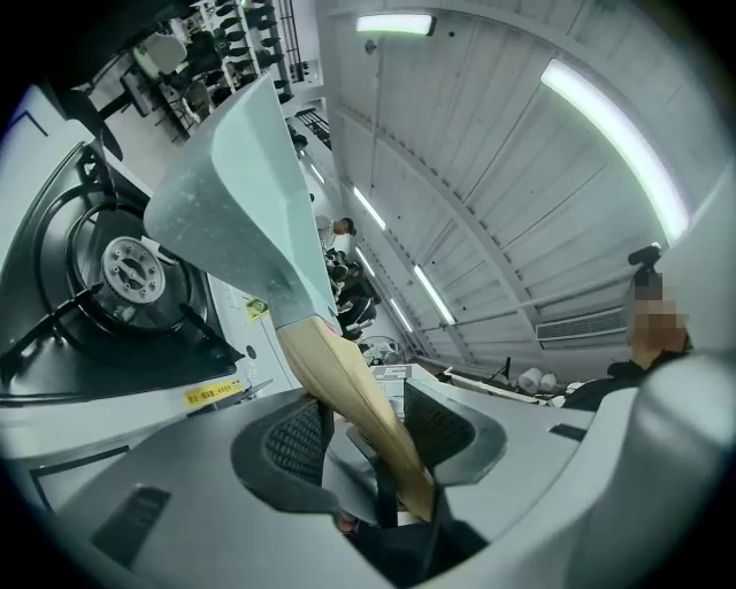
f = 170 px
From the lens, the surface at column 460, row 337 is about 342 cm away.
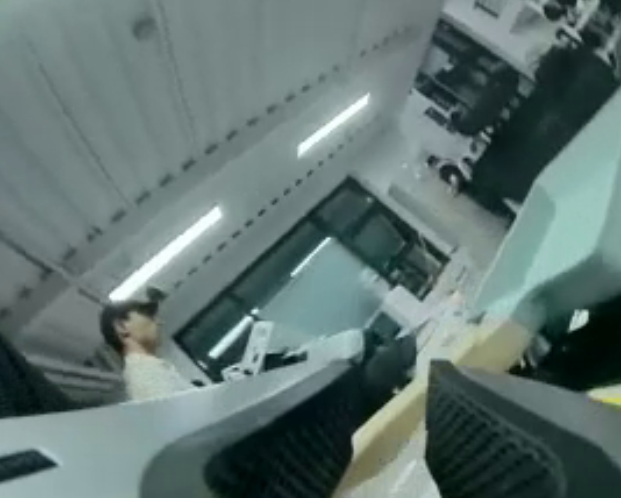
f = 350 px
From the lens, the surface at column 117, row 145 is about 225 cm away.
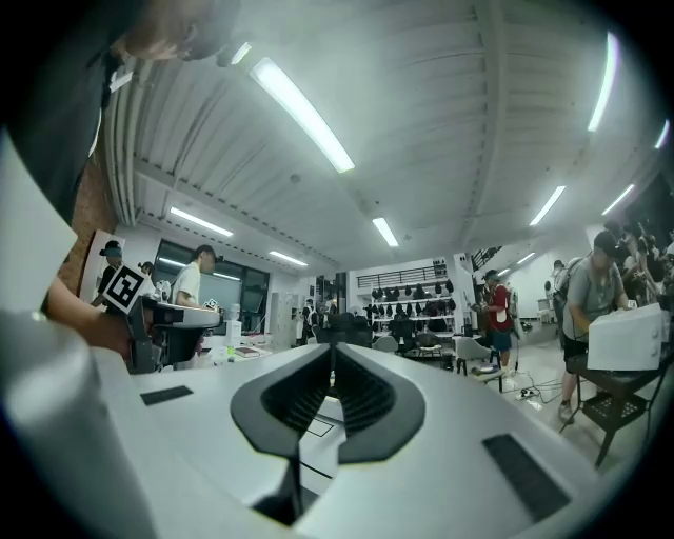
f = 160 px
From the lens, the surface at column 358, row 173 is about 190 cm away.
